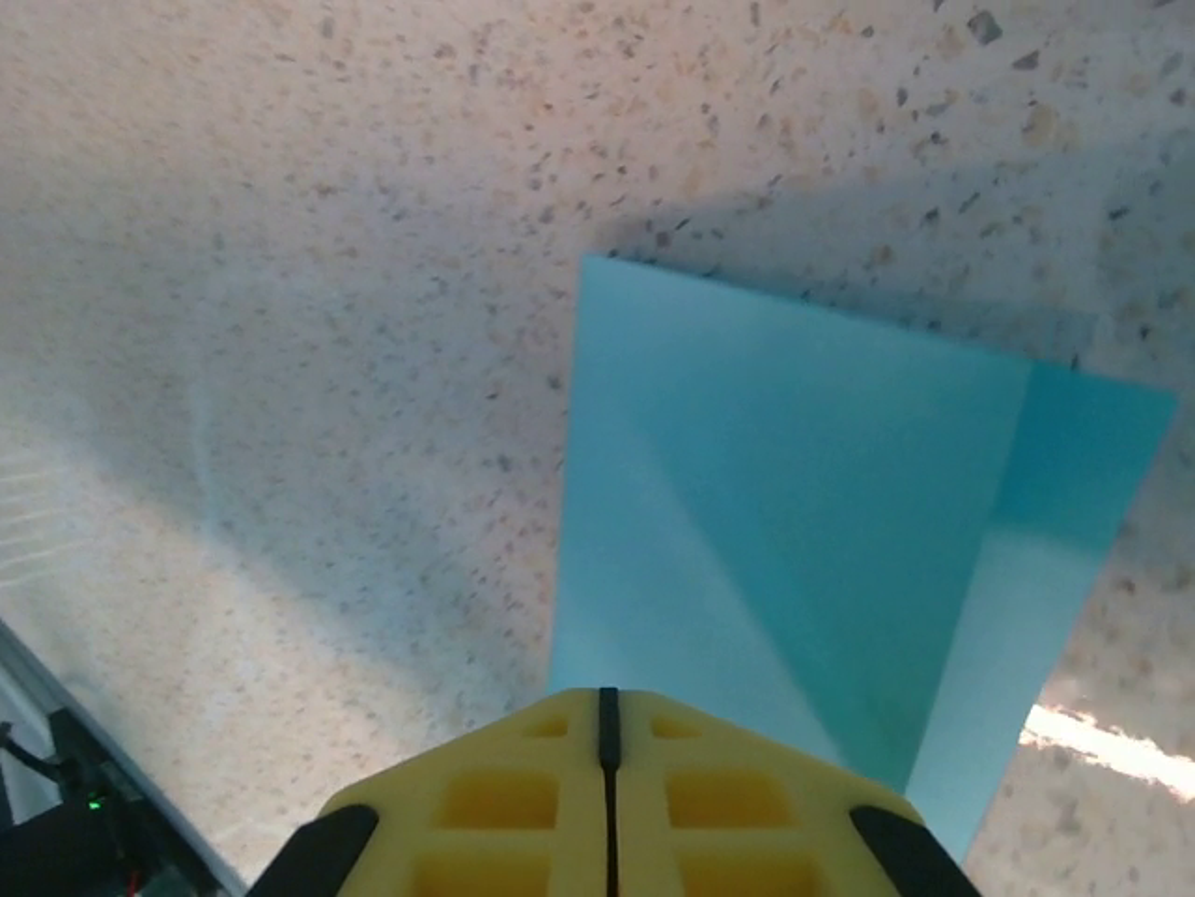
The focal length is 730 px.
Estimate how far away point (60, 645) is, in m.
0.460
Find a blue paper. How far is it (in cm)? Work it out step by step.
Pixel: (841, 522)
Opposite edges: (565, 501), (1070, 626)
Size in the image = sqrt((1070 - 565)**2 + (626 - 501)**2) = 520 px
True size ~ 9.8 cm
Distance = focal length * true size / size in the image = 730 * 9.8 / 520 = 13.8 cm
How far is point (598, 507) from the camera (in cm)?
16.1
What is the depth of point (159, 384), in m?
0.286
